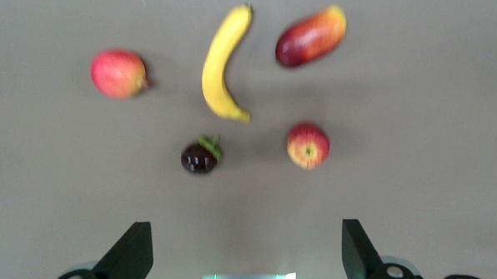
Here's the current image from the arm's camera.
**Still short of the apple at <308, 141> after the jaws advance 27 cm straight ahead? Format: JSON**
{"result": true}

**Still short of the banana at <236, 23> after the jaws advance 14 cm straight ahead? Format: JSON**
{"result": true}

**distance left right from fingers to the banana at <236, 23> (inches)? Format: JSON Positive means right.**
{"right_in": -1.6}

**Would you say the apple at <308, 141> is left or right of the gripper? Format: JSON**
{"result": "right"}

